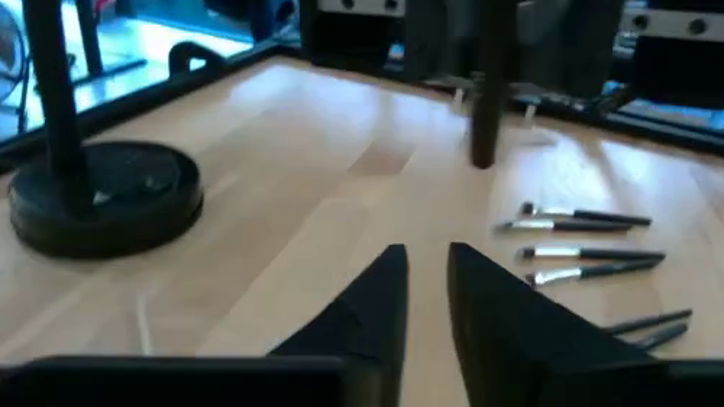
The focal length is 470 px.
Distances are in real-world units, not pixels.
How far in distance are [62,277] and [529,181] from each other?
0.420 metres

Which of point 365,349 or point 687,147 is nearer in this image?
point 365,349

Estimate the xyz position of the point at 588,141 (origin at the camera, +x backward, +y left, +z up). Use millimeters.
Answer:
(-617, -308, 85)

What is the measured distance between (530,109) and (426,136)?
200 mm

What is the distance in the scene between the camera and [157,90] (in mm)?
540

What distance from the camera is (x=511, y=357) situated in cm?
6.6

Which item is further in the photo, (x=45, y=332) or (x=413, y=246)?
(x=413, y=246)

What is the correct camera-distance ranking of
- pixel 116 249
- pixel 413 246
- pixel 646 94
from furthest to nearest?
pixel 413 246 → pixel 116 249 → pixel 646 94

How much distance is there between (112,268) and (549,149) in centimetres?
48.9

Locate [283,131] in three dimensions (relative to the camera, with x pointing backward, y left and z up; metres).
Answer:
(-0.526, 0.087, 0.081)

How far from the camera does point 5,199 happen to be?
0.360m

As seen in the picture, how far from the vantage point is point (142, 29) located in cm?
337.8

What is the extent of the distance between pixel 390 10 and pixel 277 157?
11.09 inches

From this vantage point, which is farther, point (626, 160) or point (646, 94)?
point (626, 160)

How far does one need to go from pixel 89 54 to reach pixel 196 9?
2.654ft

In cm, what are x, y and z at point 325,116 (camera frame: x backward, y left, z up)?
(-57.3, 4.4, 10.7)

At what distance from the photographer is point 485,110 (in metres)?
0.152

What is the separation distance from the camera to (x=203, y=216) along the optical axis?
0.374 meters

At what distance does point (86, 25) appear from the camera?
2.732 meters

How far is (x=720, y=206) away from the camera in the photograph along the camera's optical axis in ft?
1.642

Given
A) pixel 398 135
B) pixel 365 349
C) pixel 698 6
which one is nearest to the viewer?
pixel 365 349

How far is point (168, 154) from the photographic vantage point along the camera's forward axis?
38.9 centimetres

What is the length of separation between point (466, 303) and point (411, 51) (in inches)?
5.58
